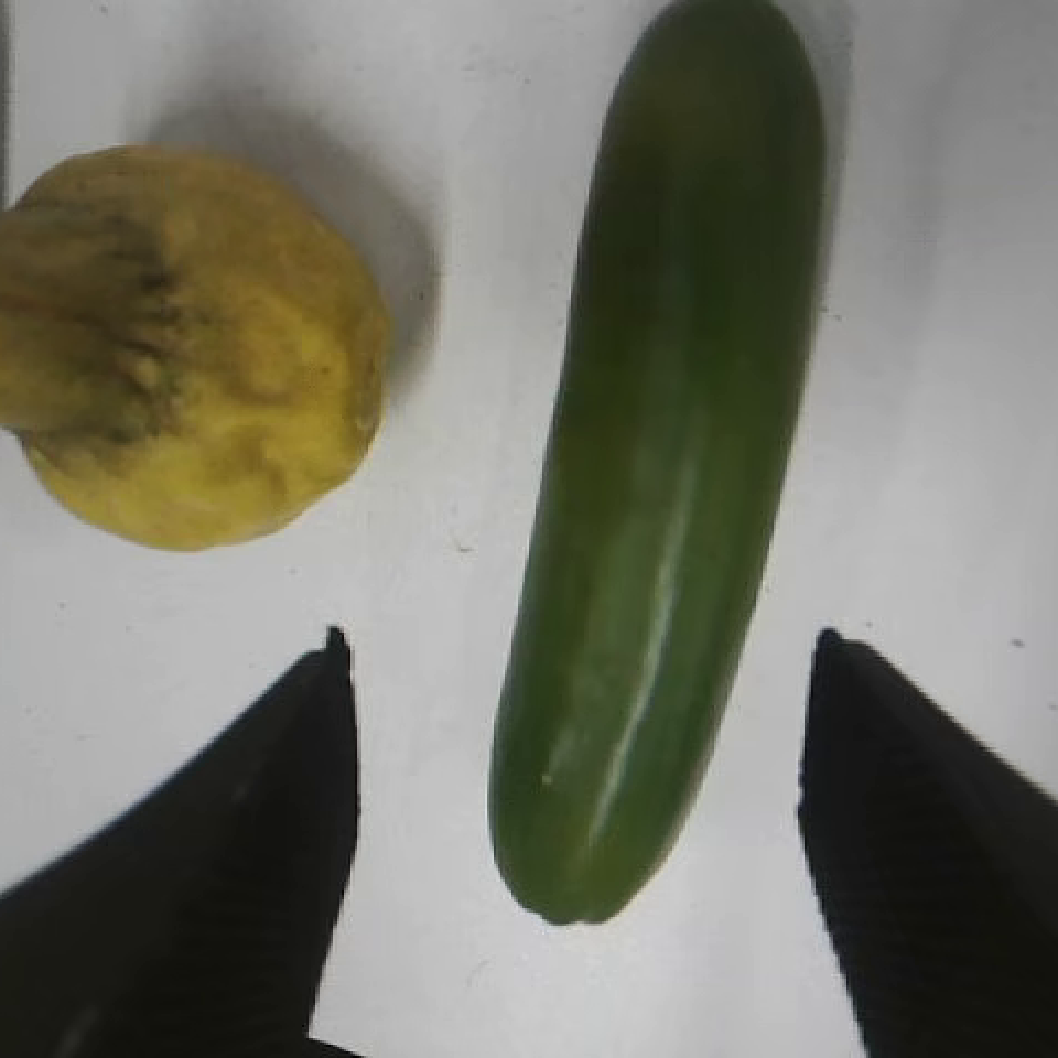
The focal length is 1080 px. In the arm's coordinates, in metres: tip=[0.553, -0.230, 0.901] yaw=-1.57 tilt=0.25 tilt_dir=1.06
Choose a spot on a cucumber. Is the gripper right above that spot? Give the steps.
Cucumber: pixel (699, 243)
Going straight down, the gripper lands at: (653, 532)
Error right in the image ≈ 0.005 m
Error up in the image ≈ 0.046 m
Image right, in the arm's axes = (cos(yaw), sin(yaw)) = (cos(-1.57), sin(-1.57)) = (0.001, -1.000)
Image up, in the arm's axes = (-sin(yaw), cos(yaw)) = (1.000, 0.001)
Move = error right * image right + error up * image up = 0.005 * (0.001, -1.000) + 0.046 * (1.000, 0.001) = (0.046, -0.005) m
Goal = tip + move = (0.553, -0.230) + (0.046, -0.005) = (0.599, -0.235) m
Distance to move = sqrt(0.046^2 + (-0.005)^2) = 0.046 m
Lined up (within 0.02 m)? 0.046 >= 0.02, so no
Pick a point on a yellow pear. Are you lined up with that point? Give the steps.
Yellow pear: pixel (159, 318)
Going straight down, the gripper lands at: (653, 532)
Error right in the image ≈ -0.075 m
Error up in the image ≈ 0.036 m
Image right, in the arm's axes = (cos(yaw), sin(yaw)) = (cos(-1.57), sin(-1.57)) = (0.001, -1.000)
Image up, in the arm's axes = (-sin(yaw), cos(yaw)) = (1.000, 0.001)
Move = error right * image right + error up * image up = -0.075 * (0.001, -1.000) + 0.036 * (1.000, 0.001) = (0.036, 0.075) m
Goal = tip + move = (0.553, -0.230) + (0.036, 0.075) = (0.589, -0.155) m
Distance to move = sqrt(0.036^2 + 0.075^2) = 0.083 m
Lined up (within 0.02 m)? 0.083 >= 0.02, so no
